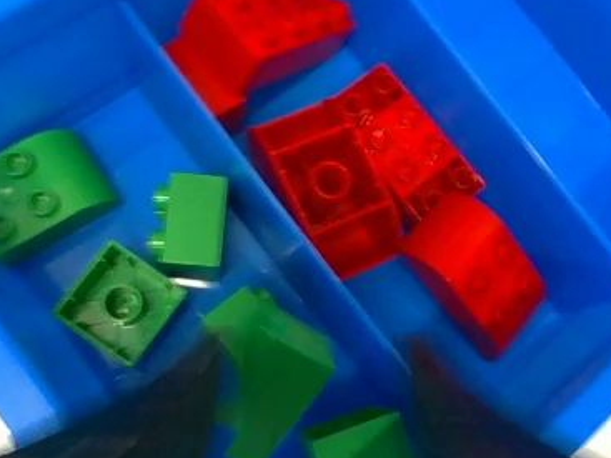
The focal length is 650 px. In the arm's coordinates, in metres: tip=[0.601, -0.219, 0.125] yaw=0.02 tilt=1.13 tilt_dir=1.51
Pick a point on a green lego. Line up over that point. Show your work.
Green lego: at (124, 302)
Spot straight below the gripper: (289, 362)
Offset right in the image ~ -0.055 m
Offset up in the image ~ 0.022 m
Image right, in the arm's axes = (cos(yaw), sin(yaw)) = (cos(0.02), sin(0.02)) = (1.000, 0.020)
Image up, in the arm's axes = (-sin(yaw), cos(yaw)) = (-0.020, 1.000)
Move = offset right * image right + offset up * image up = -0.055 * (1.000, 0.020) + 0.022 * (-0.020, 1.000) = (-0.055, 0.021) m
New position = tip + move = (0.601, -0.219) + (-0.055, 0.021) = (0.546, -0.198) m
Length of the move = sqrt((-0.055)**2 + 0.021**2) = 0.059 m
Lined up before the move (within 0.02 m)? 0.059 >= 0.02, so no
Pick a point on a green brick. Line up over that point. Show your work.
Green brick: at (42, 187)
Spot straight below the gripper: (289, 362)
Offset right in the image ~ -0.084 m
Offset up in the image ~ 0.060 m
Image right, in the arm's axes = (cos(yaw), sin(yaw)) = (cos(0.02), sin(0.02)) = (1.000, 0.020)
Image up, in the arm's axes = (-sin(yaw), cos(yaw)) = (-0.020, 1.000)
Move = offset right * image right + offset up * image up = -0.084 * (1.000, 0.020) + 0.060 * (-0.020, 1.000) = (-0.085, 0.058) m
New position = tip + move = (0.601, -0.219) + (-0.085, 0.058) = (0.516, -0.161) m
Length of the move = sqrt((-0.085)**2 + 0.058**2) = 0.103 m
Lined up before the move (within 0.02 m)? 0.103 >= 0.02, so no
